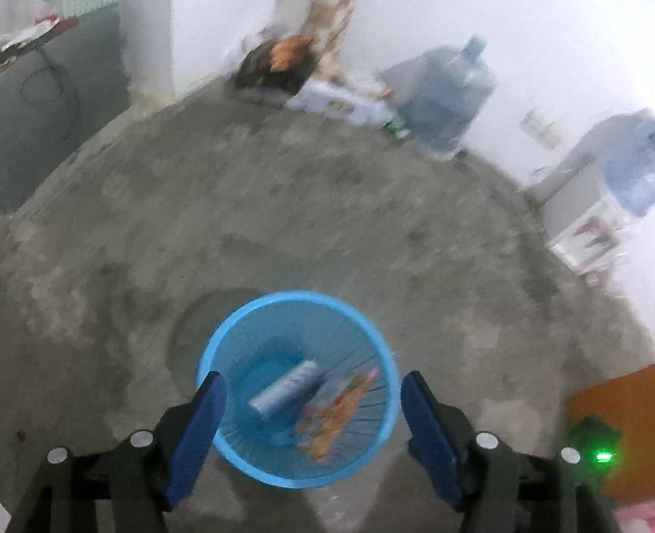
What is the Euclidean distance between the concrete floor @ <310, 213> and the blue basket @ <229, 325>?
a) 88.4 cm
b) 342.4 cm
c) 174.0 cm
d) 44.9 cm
d
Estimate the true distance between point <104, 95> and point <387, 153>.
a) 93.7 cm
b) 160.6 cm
a
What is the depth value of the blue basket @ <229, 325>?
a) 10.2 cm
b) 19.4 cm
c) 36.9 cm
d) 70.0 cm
c
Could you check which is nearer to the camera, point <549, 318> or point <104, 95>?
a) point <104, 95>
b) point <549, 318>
a
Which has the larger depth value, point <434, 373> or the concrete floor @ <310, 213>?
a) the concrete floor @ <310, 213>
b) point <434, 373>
a
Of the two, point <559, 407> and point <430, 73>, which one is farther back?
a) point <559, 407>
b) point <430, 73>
b
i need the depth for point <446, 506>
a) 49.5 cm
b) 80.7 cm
a
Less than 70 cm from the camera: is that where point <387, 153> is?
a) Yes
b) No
b
